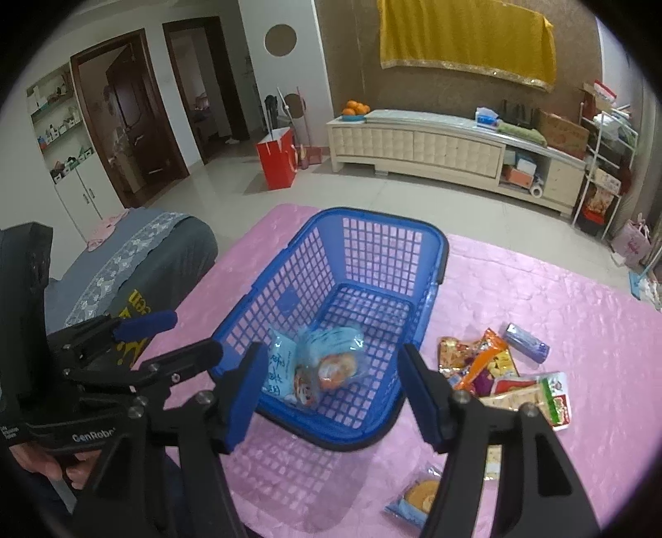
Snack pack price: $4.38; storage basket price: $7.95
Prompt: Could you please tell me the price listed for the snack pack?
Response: $4.38

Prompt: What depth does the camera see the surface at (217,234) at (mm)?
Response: The camera is 1382 millimeters from the surface at (217,234).

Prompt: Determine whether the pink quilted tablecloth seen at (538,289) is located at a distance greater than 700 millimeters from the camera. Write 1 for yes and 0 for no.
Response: 0

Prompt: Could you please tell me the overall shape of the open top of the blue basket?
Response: Rectangular with rounded corners

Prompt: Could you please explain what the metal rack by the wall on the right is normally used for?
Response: It is normally used for storing household items on its shelves.

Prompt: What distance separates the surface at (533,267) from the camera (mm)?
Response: Approximately 370 millimeters.

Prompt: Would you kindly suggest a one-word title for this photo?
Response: Tidying

